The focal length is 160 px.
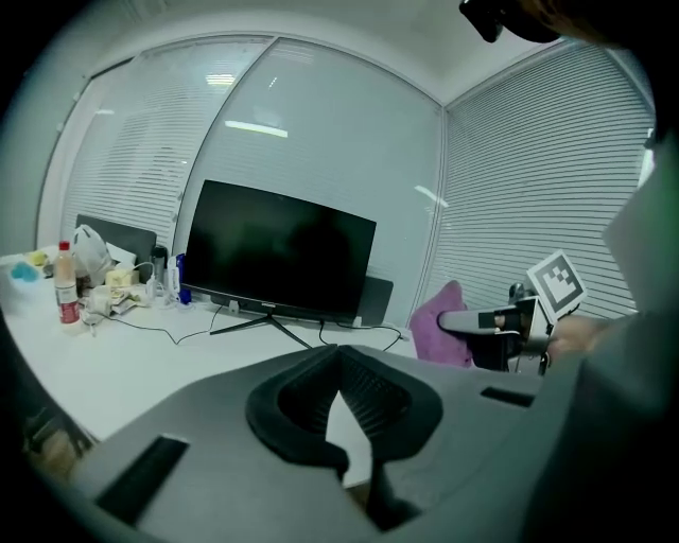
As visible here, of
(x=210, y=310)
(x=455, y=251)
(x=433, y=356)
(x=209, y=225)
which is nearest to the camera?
(x=433, y=356)

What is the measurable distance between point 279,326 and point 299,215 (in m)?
0.400

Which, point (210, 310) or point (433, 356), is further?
point (210, 310)

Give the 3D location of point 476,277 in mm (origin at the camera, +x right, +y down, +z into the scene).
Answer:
(614, 28, 588)

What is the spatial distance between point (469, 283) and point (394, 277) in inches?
14.51

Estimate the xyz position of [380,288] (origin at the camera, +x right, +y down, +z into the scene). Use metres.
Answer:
(0.197, 0.087, 0.756)

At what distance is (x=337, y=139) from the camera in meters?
0.636

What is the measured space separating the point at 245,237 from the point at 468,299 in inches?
36.40

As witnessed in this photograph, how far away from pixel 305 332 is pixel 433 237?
0.828m

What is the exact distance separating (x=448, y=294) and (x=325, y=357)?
21.2cm

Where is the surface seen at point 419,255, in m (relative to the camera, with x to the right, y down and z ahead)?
(0.452, -0.091, 0.847)

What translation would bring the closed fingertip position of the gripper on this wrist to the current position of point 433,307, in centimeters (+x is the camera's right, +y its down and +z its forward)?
(13.0, 0.0, 10.3)

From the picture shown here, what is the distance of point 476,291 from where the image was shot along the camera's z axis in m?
0.579

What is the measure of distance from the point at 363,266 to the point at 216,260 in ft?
1.617

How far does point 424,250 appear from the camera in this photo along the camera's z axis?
0.853 m

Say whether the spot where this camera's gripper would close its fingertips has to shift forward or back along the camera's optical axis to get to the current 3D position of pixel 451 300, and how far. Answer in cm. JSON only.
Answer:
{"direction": "forward", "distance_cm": 9.3}

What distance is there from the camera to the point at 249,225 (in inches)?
17.83

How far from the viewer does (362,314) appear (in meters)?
0.749

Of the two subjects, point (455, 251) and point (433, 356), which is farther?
point (455, 251)

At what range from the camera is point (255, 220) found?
456mm

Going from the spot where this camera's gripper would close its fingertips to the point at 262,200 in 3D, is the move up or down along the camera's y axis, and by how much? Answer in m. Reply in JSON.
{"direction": "up", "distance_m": 0.275}

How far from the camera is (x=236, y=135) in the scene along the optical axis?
19.91 inches

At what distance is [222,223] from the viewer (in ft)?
1.397

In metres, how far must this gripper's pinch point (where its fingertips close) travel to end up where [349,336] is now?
0.581

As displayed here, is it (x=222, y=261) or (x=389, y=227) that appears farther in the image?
(x=389, y=227)

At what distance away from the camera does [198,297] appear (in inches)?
21.88

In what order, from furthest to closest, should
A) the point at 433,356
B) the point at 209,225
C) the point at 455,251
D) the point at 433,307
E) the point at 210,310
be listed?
1. the point at 455,251
2. the point at 210,310
3. the point at 209,225
4. the point at 433,307
5. the point at 433,356
